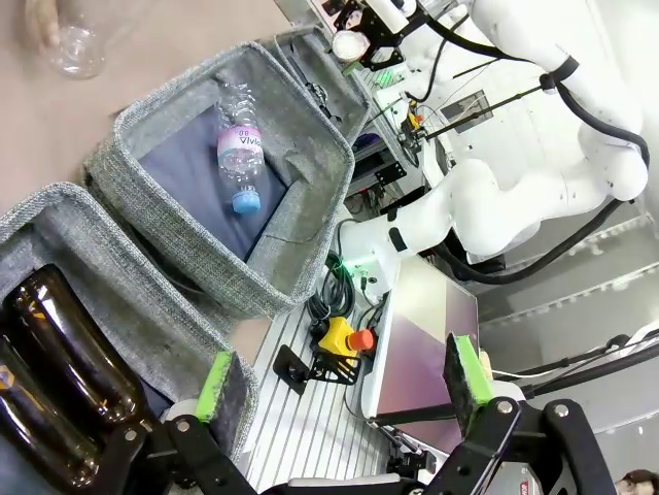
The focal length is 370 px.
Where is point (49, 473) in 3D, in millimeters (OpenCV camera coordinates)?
(-179, 141, 158)

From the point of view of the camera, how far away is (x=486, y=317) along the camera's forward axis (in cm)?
319.8

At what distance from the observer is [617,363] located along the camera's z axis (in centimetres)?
40.5

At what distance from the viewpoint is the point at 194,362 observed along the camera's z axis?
0.972 feet

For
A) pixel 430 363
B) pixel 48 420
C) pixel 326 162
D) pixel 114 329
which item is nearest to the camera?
pixel 48 420

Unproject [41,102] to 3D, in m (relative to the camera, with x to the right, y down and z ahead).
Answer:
(-0.267, -0.140, 0.251)

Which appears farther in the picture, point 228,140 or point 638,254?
point 638,254

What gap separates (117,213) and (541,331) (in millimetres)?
3194

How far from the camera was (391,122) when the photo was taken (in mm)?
1726

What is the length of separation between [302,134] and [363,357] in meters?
0.54

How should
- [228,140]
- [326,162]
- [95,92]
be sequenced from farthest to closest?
1. [326,162]
2. [228,140]
3. [95,92]

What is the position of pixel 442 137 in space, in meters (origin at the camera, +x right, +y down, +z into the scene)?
(0.806, -0.826, 2.499)

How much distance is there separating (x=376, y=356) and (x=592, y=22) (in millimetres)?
3185

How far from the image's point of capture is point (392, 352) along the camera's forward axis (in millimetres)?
843

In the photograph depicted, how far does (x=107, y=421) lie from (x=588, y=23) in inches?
139.35

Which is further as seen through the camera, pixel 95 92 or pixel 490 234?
pixel 490 234

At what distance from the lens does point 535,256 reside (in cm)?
324.1

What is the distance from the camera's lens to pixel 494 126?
3084 millimetres

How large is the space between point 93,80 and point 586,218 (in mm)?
3930

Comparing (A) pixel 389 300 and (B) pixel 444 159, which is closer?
(A) pixel 389 300

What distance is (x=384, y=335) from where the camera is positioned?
0.86m

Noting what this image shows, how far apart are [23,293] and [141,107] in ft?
0.56

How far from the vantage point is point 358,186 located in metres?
2.04
